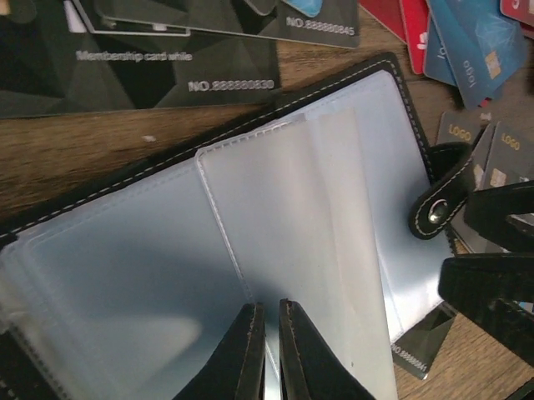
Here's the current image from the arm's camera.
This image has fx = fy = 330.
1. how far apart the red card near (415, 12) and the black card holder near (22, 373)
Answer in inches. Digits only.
6.8
